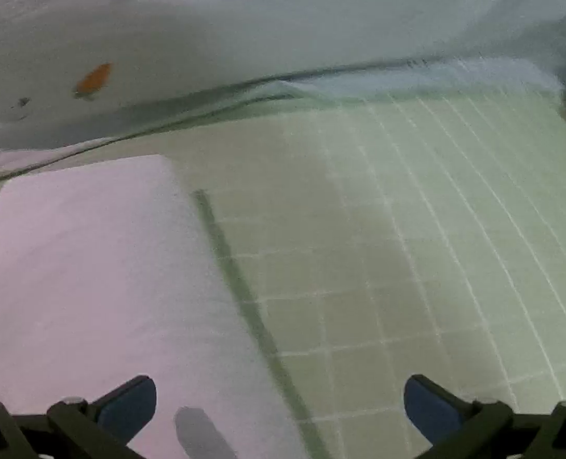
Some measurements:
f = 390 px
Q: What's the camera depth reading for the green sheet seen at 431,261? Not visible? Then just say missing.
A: The depth of the green sheet seen at 431,261 is 25.9 centimetres.
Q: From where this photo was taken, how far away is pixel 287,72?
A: Pixel 287,72 has a depth from the camera of 45.6 centimetres.
